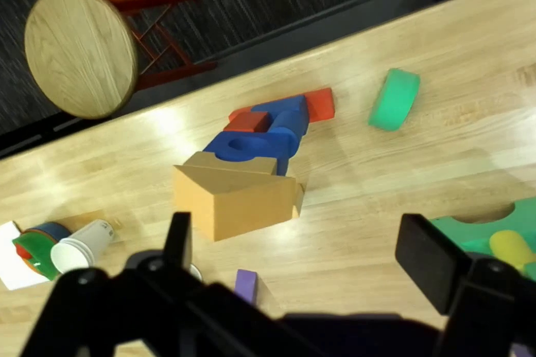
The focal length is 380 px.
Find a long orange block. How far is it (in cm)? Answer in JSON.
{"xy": [318, 96], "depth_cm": 51.9}
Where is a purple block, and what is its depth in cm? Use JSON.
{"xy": [247, 277], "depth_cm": 72.3}
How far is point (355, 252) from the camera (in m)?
0.646
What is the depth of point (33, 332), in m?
0.086
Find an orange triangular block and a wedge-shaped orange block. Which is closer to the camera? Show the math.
Orange triangular block: at (238, 202), depth ~ 27.0 cm
Wedge-shaped orange block: at (249, 121), depth ~ 43.1 cm
Compare the depths: 27.0 < 43.1
Closer: orange triangular block
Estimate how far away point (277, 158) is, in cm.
33.1
